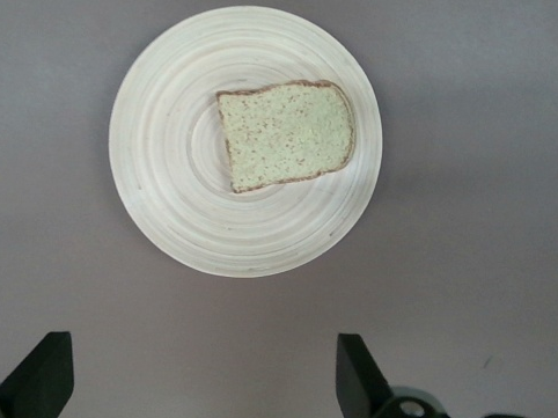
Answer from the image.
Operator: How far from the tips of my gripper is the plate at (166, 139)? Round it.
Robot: approximately 15 in
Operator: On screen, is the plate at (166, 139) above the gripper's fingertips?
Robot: yes
